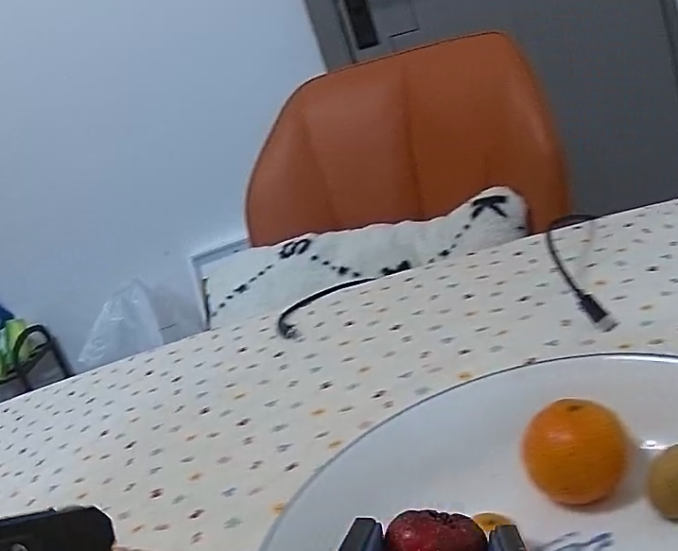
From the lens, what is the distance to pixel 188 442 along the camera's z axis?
0.42 m

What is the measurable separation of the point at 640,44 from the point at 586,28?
0.14 metres

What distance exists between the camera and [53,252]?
1.88m

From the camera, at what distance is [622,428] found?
0.24m

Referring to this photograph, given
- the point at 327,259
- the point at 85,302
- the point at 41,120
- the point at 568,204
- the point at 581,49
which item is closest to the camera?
the point at 568,204

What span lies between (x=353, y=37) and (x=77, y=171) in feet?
2.63

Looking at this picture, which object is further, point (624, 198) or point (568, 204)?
point (624, 198)

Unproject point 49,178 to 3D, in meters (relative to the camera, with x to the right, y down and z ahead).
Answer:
(-0.795, -0.281, 1.813)

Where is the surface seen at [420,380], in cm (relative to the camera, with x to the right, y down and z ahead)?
(4.5, 5.8, 39.0)

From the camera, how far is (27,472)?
1.546ft

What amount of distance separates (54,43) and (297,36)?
649mm

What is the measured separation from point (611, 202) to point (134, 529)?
1.64 meters

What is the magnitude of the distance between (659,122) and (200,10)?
3.885ft

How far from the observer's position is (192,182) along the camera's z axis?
1801 millimetres

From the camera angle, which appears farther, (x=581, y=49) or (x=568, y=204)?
(x=581, y=49)

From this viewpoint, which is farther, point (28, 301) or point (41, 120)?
point (28, 301)

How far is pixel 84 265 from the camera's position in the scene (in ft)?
6.20

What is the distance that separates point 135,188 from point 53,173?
0.817ft

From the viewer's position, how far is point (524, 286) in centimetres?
47.2

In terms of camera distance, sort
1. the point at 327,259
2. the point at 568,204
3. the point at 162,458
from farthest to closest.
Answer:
the point at 327,259 > the point at 568,204 > the point at 162,458

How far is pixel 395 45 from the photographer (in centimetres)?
164.7

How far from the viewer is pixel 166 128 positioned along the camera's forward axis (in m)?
1.76

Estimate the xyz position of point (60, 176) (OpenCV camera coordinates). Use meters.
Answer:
(-0.762, -0.284, 1.811)
